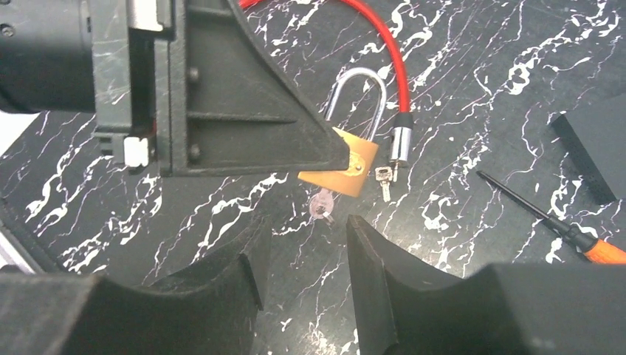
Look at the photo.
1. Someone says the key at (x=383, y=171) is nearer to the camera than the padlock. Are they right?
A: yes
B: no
B
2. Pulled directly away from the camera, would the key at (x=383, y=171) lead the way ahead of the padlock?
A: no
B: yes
B
